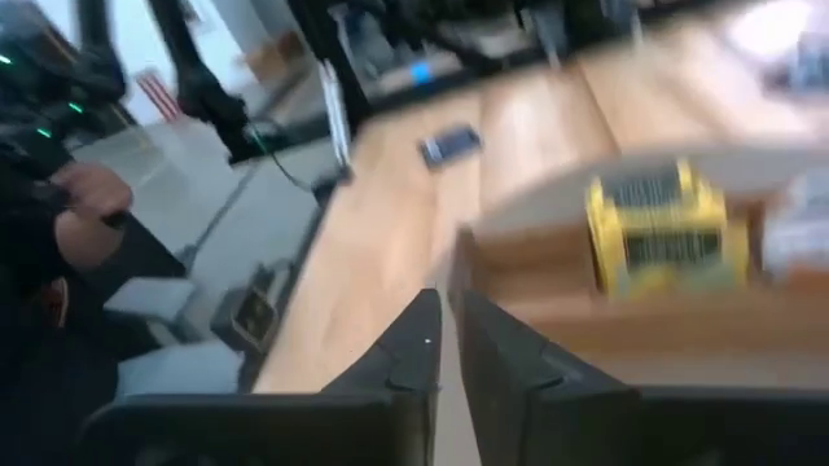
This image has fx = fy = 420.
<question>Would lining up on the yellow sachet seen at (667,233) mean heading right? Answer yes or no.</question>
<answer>yes</answer>
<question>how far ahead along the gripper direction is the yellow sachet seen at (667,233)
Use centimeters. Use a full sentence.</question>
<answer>Measured along the approach axis, the fingertips are short of the yellow sachet seen at (667,233) by 10.4 centimeters.</answer>
